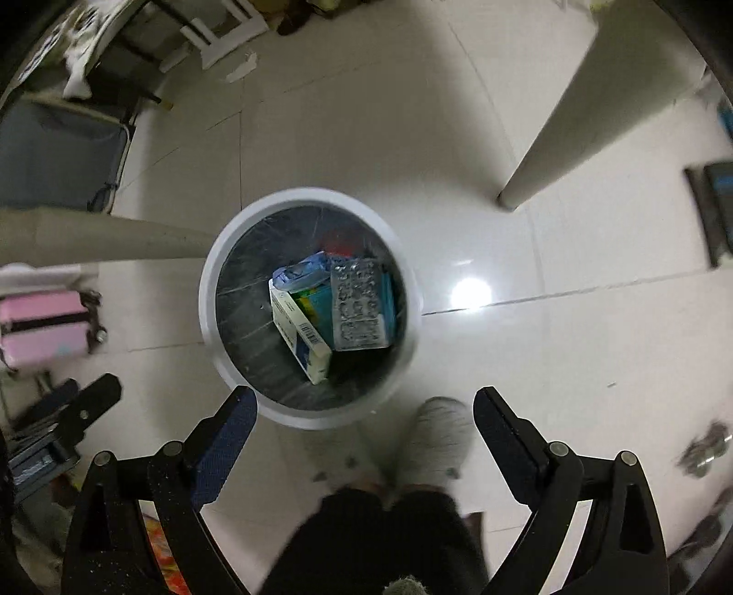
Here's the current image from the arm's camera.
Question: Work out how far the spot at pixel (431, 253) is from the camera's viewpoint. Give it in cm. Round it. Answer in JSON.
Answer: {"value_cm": 46}

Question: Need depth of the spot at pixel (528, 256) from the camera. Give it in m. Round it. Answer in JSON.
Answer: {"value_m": 0.43}

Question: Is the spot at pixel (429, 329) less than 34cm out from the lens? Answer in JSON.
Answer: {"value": false}

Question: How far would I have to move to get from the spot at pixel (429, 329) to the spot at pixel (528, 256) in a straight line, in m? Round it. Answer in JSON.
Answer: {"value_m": 0.22}

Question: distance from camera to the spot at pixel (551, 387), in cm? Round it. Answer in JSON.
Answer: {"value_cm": 43}

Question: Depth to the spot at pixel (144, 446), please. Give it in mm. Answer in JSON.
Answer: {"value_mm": 679}

